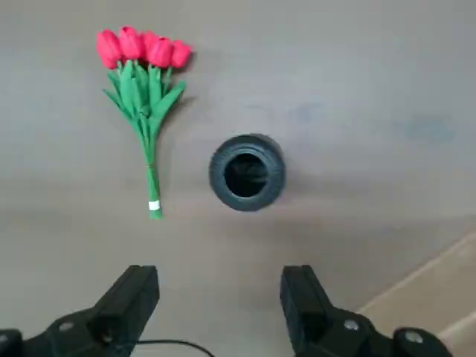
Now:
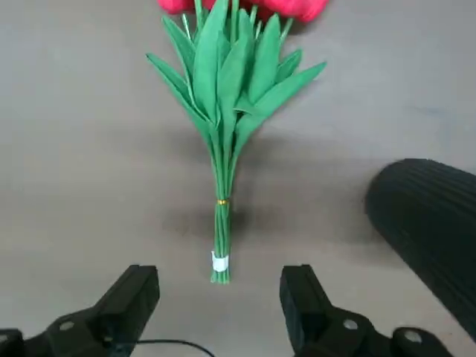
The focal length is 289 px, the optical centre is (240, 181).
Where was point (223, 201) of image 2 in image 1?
[149, 166]
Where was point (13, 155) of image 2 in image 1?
[35, 150]
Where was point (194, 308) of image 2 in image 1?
[142, 239]
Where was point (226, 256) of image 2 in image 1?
[157, 200]
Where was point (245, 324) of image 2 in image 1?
[174, 247]
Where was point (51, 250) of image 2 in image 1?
[57, 207]
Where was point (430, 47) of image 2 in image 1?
[250, 74]
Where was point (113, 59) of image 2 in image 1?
[88, 92]
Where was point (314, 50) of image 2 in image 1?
[191, 80]
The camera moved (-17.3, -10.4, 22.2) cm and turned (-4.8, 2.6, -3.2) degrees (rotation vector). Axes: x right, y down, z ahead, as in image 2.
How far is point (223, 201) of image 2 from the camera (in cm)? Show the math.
Match in image 1: (149, 166)
Lens distortion: small
Corrected for the turn = (149, 166) rotated by (4.8, -2.6, 3.2) degrees = (135, 136)
Parallax in x = 135 - 223 = -88 px
Pixels from centre = 135 - 240 = -105 px
Depth = (focal length × move right - pixels from centre × move ahead) / parallax = (289 × (-17.3) - (-105) × 22.2) / (-88) = (-4999.7 - (-2331)) / (-88) = -2668.7 / (-88) = 30.3 cm
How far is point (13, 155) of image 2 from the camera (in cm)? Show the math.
Match in image 1: (35, 150)
Lens distortion: small
Corrected for the turn = (35, 150) rotated by (4.8, -2.6, 3.2) degrees = (14, 111)
Parallax in y = 111 - 155 = -44 px
Pixels from centre = 111 - 181 = -70 px
Depth = (focal length × move down - pixels from centre × move ahead) / parallax = (289 × (-10.4) - (-70) × 22.2) / (-44) = (-3005.6 - (-1554)) / (-44) = -1451.6 / (-44) = 33.0 cm
